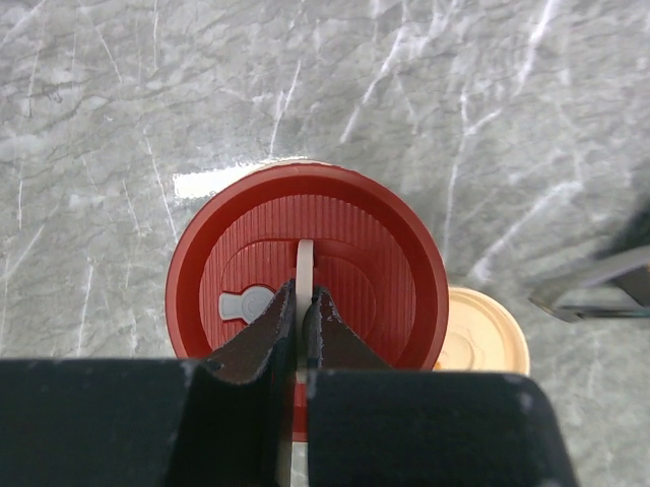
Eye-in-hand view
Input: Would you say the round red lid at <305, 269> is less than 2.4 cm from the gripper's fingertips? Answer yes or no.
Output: Yes.
